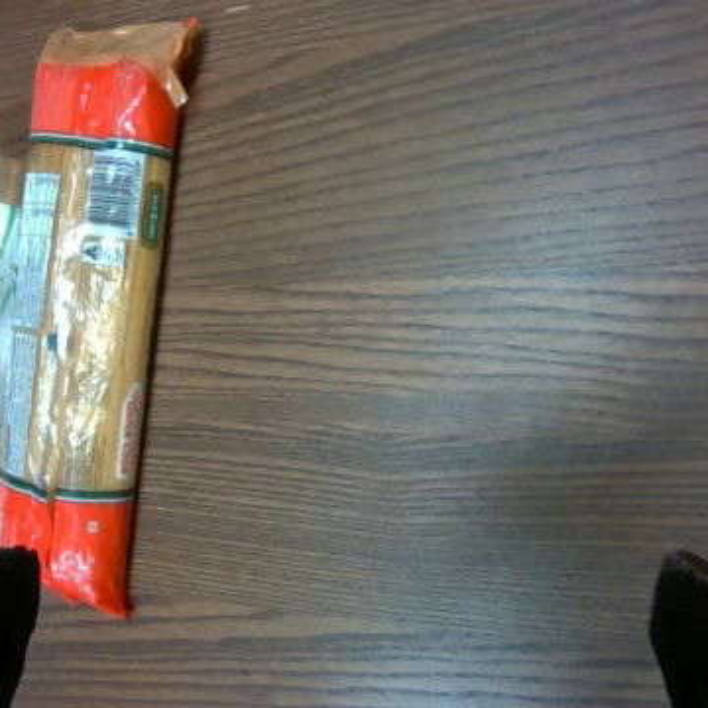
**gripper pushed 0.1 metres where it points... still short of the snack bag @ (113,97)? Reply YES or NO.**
YES.

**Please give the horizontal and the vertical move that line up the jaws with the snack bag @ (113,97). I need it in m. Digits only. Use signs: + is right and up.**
(-0.117, 0.055)

